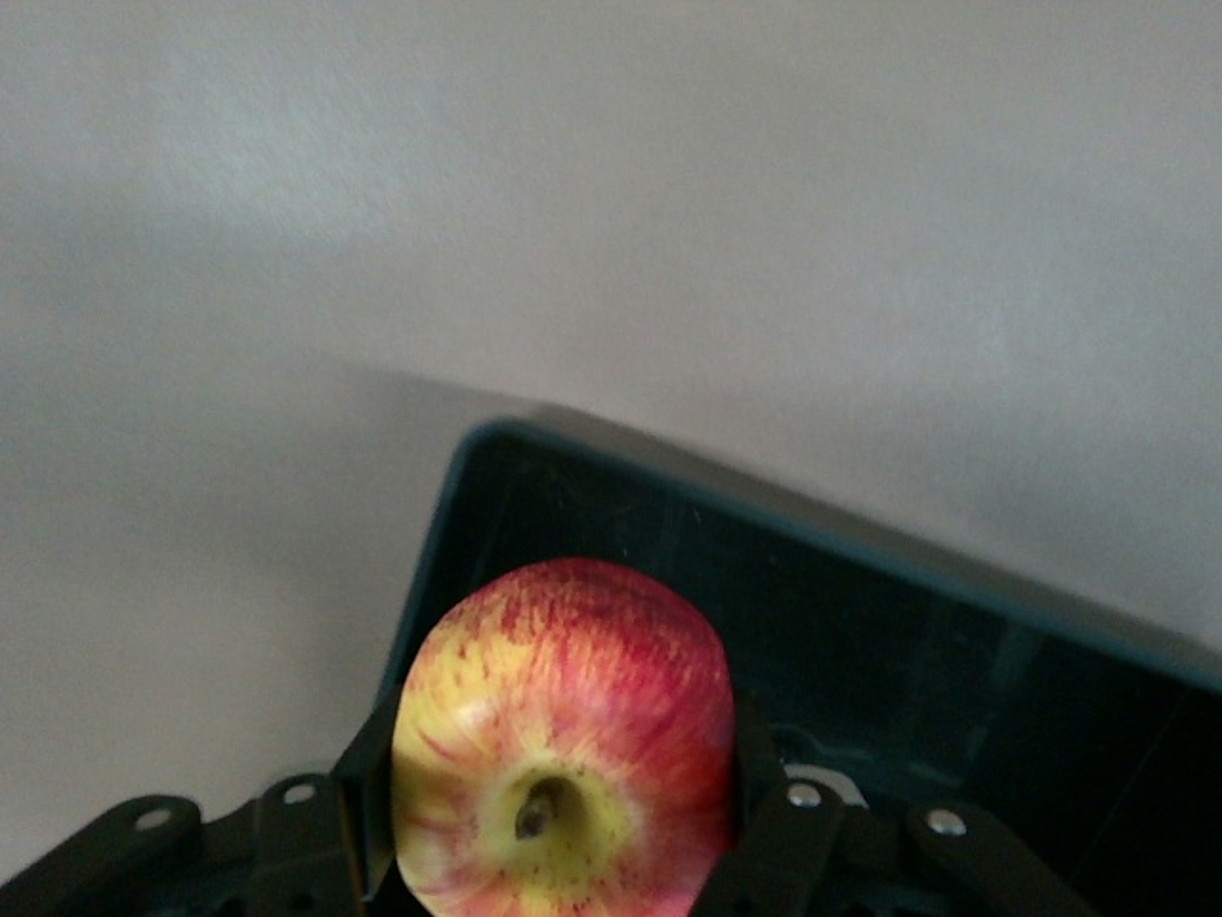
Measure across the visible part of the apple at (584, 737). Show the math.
Real size ~ 5.9 cm
Opposite edges: (392, 737), (732, 737)
Apparent size = 732 - 392 = 340 px
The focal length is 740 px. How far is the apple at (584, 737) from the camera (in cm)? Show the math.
Distance from the camera = focal length * real size / apparent size = 740 * 5.9 / 340 = 12.8 cm
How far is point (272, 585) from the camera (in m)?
0.311
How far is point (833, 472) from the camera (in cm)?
29.4
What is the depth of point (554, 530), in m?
0.300
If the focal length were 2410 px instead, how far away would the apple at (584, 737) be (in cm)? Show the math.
Distance from the camera = focal length * real size / apparent size = 2410 * 5.9 / 340 = 41.8 cm
